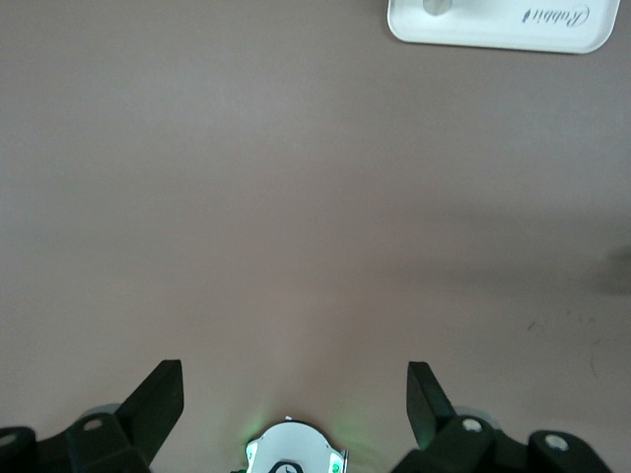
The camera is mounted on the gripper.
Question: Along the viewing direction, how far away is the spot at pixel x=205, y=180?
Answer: Somewhere near 63.2 cm.

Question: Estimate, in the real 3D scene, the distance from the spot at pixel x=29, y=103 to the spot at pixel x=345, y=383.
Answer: About 72.4 cm, straight-line.

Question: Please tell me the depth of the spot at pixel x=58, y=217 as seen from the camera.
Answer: Maybe 67.2 cm.

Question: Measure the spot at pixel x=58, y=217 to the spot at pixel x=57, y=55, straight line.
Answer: That's roughly 26.6 cm.

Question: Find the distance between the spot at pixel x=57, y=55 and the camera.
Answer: That's 60.4 cm.

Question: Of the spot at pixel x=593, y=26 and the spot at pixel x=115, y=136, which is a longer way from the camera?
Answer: It's the spot at pixel x=115, y=136.

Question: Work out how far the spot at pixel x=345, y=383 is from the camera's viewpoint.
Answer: 70.2 cm.

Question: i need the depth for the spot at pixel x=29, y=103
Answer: I'd estimate 62.7 cm.

